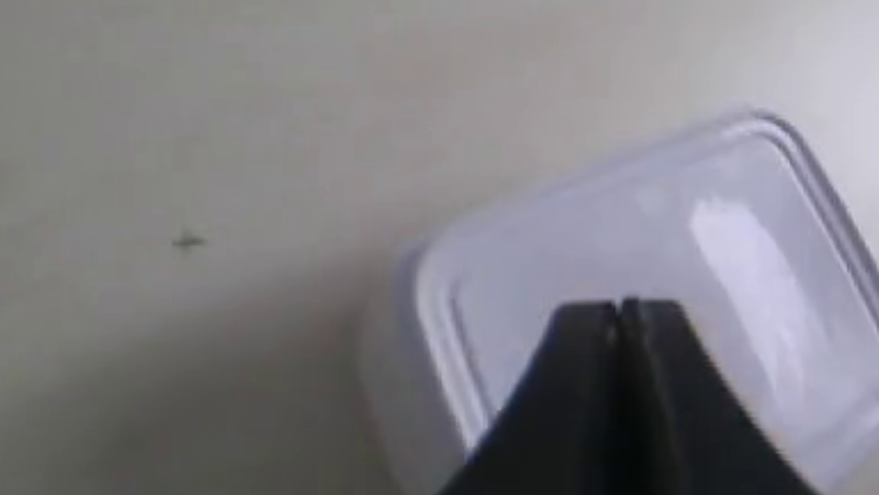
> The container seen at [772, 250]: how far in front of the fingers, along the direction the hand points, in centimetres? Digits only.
26.2
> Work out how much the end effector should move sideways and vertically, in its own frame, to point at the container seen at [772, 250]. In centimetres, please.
5.8 right and 12.9 down
